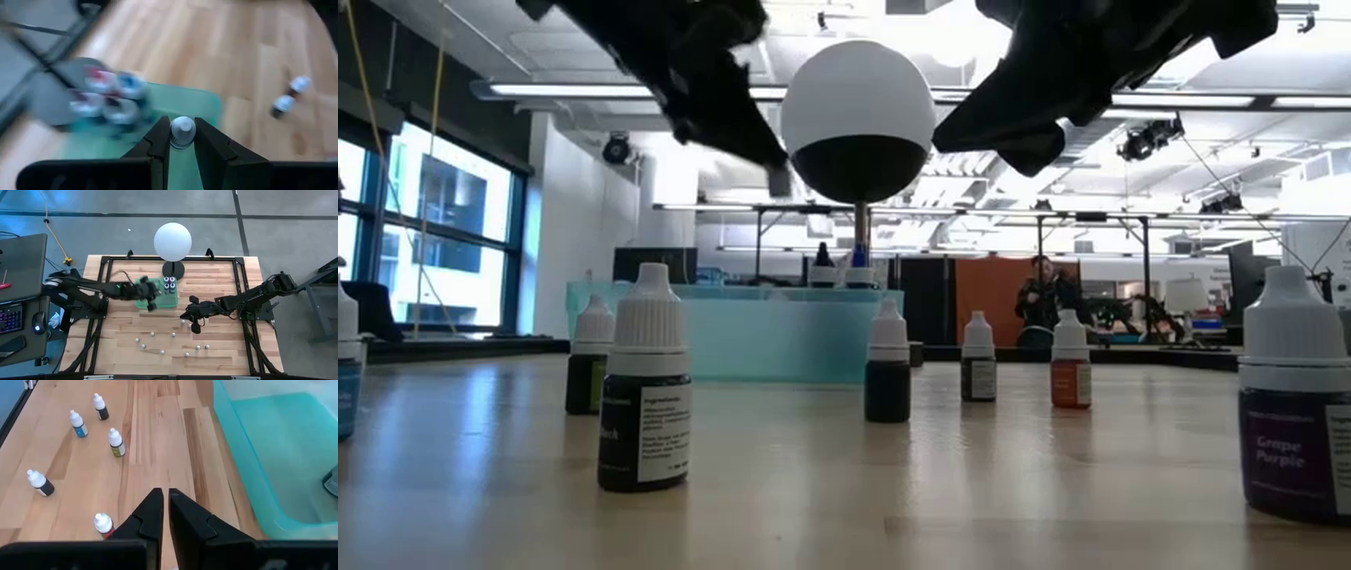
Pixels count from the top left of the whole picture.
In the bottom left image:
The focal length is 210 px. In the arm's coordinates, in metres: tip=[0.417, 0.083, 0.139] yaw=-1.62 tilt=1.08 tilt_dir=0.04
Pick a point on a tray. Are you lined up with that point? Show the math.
Tray: at (287, 440)
Spot straight below the gripper: (179, 569)
Gap right in the image ≈ 0.170 m
Gap up in the image ≈ 0.163 m
Image right, in the arm's axes = (cos(yaw), sin(yaw)) = (cos(-1.62), sin(-1.62)) = (-0.049, -0.999)
Image up, in the arm's axes = (-sin(yaw), cos(yaw)) = (0.999, -0.049)
Move = gap right × image right + gap up × image up = 0.170 × (-0.049, -0.999) + 0.163 × (0.999, -0.049) = (0.155, -0.178) m
Goal = tip + move = (0.417, 0.083) + (0.155, -0.178) = (0.572, -0.095) m
Distance to move = √(0.155² + (-0.178)²) = 0.236 m
Lined up (within 0.02 m)? 0.236 ≥ 0.02, so no
